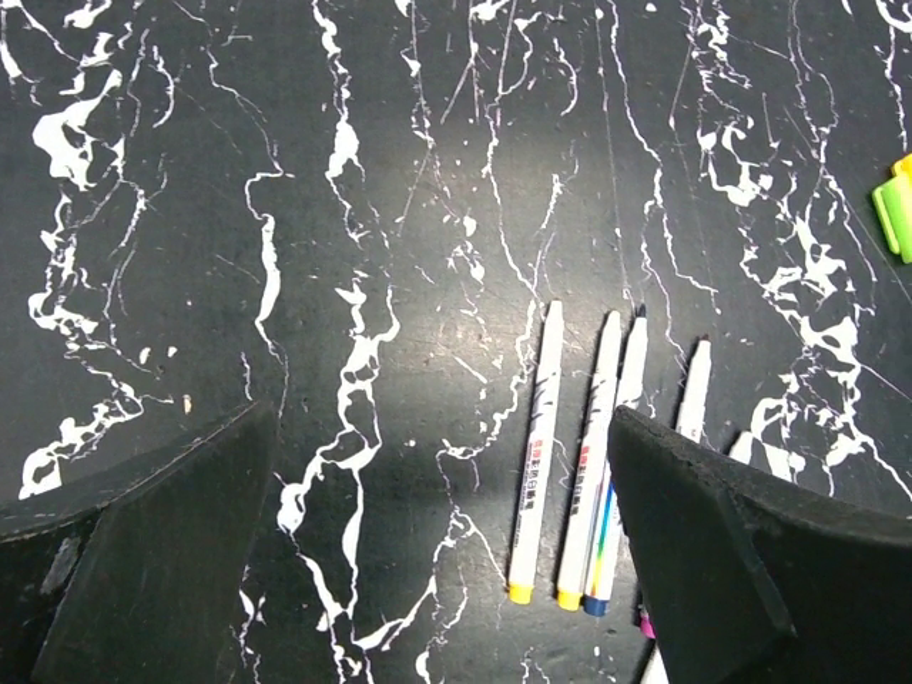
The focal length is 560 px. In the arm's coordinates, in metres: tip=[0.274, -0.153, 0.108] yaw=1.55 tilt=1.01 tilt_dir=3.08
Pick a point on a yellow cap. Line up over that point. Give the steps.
Yellow cap: at (520, 594)
Spot straight below the gripper: (426, 420)
Offset right in the picture ~ 0.038 m
Offset up in the picture ~ -0.071 m
Picture right, in the arm's axes = (cos(yaw), sin(yaw)) = (cos(1.55), sin(1.55)) = (0.021, 1.000)
Picture up, in the arm's axes = (-sin(yaw), cos(yaw)) = (-1.000, 0.021)
Move = offset right * picture right + offset up * picture up = 0.038 * (0.021, 1.000) + (-0.071) * (-1.000, 0.021) = (0.072, 0.037) m
Target = tip + move = (0.274, -0.153) + (0.072, 0.037) = (0.346, -0.116) m
Distance to move = sqrt(0.072**2 + 0.037**2) = 0.081 m
Lined up before moving (within 0.02 m)? 0.081 >= 0.02, so no
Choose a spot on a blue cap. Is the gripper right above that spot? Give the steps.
Blue cap: at (593, 606)
Spot straight below the gripper: (426, 420)
Offset right in the picture ~ 0.070 m
Offset up in the picture ~ -0.077 m
Picture right, in the arm's axes = (cos(yaw), sin(yaw)) = (cos(1.55), sin(1.55)) = (0.021, 1.000)
Picture up, in the arm's axes = (-sin(yaw), cos(yaw)) = (-1.000, 0.021)
Move = offset right * picture right + offset up * picture up = 0.070 * (0.021, 1.000) + (-0.077) * (-1.000, 0.021) = (0.078, 0.068) m
Target = tip + move = (0.274, -0.153) + (0.078, 0.068) = (0.352, -0.085) m
Distance to move = sqrt(0.078**2 + 0.068**2) = 0.103 m
Lined up (within 0.02 m)? 0.103 >= 0.02, so no
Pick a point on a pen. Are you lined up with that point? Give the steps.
Pen: at (530, 509)
Spot straight below the gripper: (426, 420)
Offset right in the picture ~ 0.043 m
Offset up in the picture ~ -0.036 m
Picture right, in the arm's axes = (cos(yaw), sin(yaw)) = (cos(1.55), sin(1.55)) = (0.021, 1.000)
Picture up, in the arm's axes = (-sin(yaw), cos(yaw)) = (-1.000, 0.021)
Move = offset right * picture right + offset up * picture up = 0.043 * (0.021, 1.000) + (-0.036) * (-1.000, 0.021) = (0.037, 0.042) m
Target = tip + move = (0.274, -0.153) + (0.037, 0.042) = (0.311, -0.111) m
Distance to move = sqrt(0.037**2 + 0.042**2) = 0.056 m
Lined up (within 0.02 m)? 0.056 >= 0.02, so no
